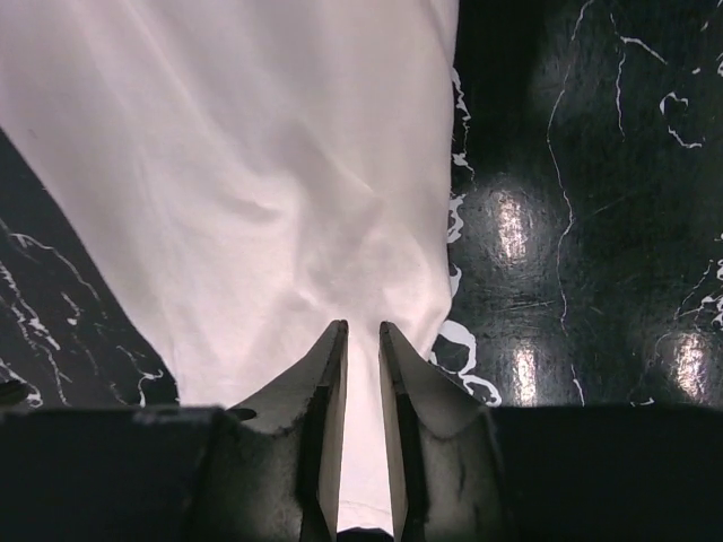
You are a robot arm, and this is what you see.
Question: Which of the spot at pixel (350, 62) and the spot at pixel (327, 508) is at the greater distance from the camera?
Answer: the spot at pixel (350, 62)

Question: Is the spot at pixel (252, 37) further back in the scene than the white t-shirt @ (261, 169)? (Y/N)
Answer: N

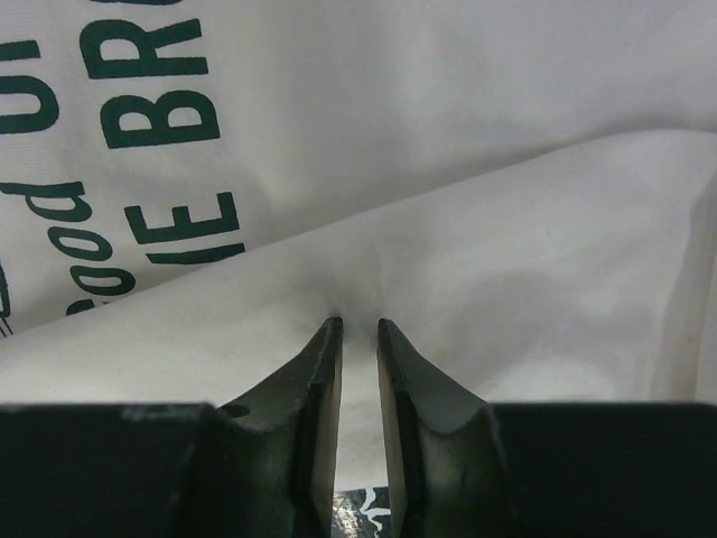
Question: Which of the spot at pixel (295, 426) and the spot at pixel (47, 76) is at the greater distance from the camera?
Answer: the spot at pixel (47, 76)

